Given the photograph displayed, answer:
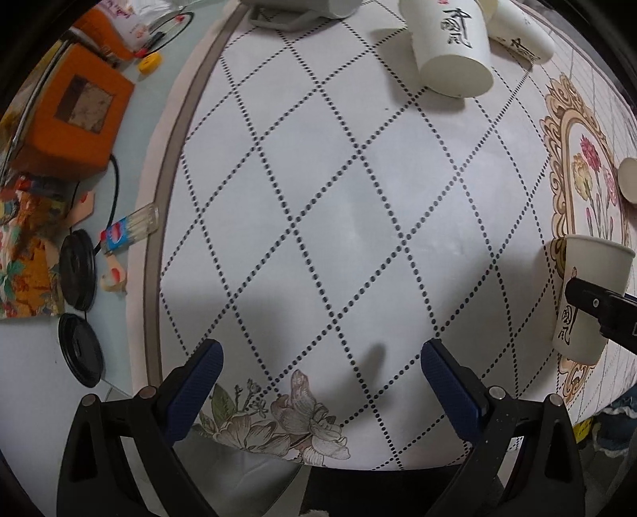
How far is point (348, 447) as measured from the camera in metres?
0.152

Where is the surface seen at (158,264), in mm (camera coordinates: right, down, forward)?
(-126, -4, 162)

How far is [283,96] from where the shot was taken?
0.146 m

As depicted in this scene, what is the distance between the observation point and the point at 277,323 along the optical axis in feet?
0.507

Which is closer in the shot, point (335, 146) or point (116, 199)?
point (335, 146)

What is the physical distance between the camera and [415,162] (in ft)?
0.464

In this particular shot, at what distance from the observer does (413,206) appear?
0.143m

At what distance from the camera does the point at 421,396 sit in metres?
0.147

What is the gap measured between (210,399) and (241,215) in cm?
14.5

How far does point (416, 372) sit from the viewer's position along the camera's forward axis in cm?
14.7

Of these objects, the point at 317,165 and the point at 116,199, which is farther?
the point at 116,199

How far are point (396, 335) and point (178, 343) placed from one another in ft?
0.532

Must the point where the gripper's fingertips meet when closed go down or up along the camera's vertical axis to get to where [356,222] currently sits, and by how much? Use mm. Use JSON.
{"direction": "up", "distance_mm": 64}

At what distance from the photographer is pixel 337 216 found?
0.485ft

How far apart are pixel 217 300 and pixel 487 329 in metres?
0.193

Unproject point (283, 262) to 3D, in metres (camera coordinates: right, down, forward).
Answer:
(-0.023, -0.004, 0.152)

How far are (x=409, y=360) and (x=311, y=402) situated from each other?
0.241 feet

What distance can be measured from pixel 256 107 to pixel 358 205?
10.7 centimetres

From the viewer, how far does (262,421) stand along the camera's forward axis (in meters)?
0.159

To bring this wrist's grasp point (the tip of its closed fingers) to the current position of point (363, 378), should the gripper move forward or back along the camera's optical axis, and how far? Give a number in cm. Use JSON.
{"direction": "forward", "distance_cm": 2.0}

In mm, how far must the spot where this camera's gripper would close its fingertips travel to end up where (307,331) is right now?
24

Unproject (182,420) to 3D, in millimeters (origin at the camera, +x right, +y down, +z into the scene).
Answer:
(-48, 53, 63)

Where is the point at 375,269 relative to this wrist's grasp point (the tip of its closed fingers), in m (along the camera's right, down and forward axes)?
(0.034, -0.035, 0.017)

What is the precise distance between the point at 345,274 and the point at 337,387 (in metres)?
0.077
